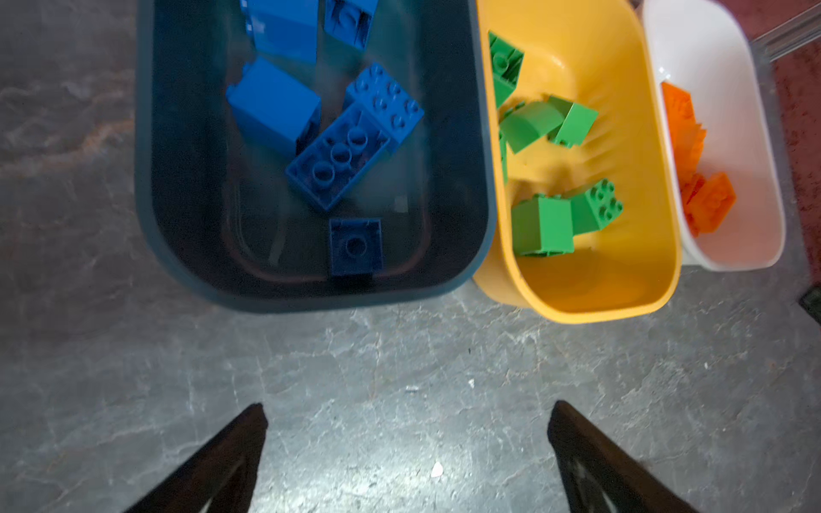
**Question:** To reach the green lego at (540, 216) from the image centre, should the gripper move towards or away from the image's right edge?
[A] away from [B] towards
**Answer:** B

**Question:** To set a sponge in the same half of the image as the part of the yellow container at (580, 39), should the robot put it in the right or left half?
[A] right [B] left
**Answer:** A

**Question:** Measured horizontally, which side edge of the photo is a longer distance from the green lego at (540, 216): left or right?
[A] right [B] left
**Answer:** B

